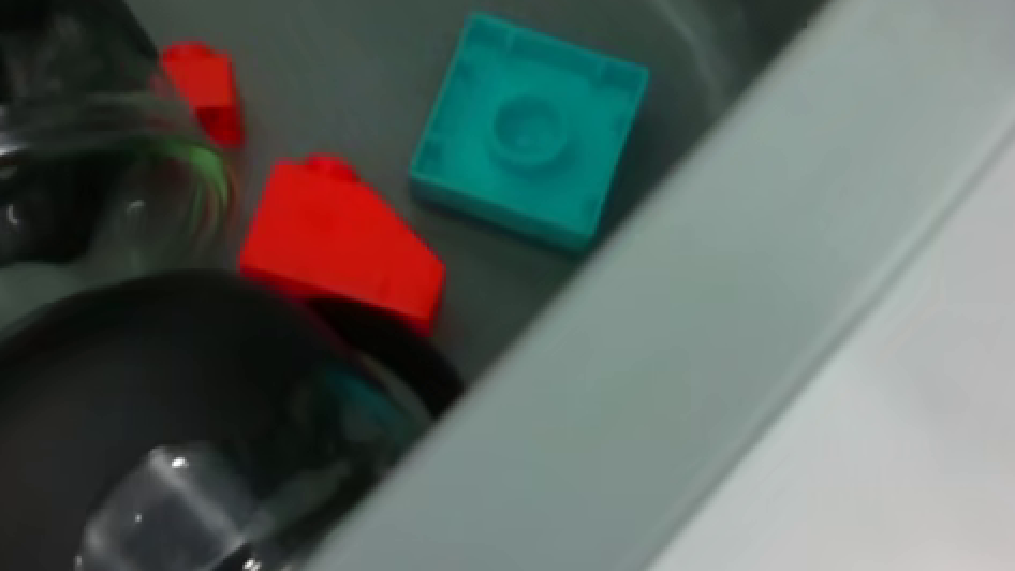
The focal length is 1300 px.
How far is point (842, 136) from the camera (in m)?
0.06
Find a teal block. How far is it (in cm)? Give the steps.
Location: (533, 129)
Opposite edges: (493, 225), (559, 39)
Span in pixels = sqrt((559 - 493)**2 + (225 - 39)**2) = 197 px
Actual span ~ 3.4 cm
Distance from the camera = focal length * actual span / span in pixels = 1300 * 3.4 / 197 = 22.4 cm
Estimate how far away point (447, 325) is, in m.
0.22
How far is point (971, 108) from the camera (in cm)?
6.3
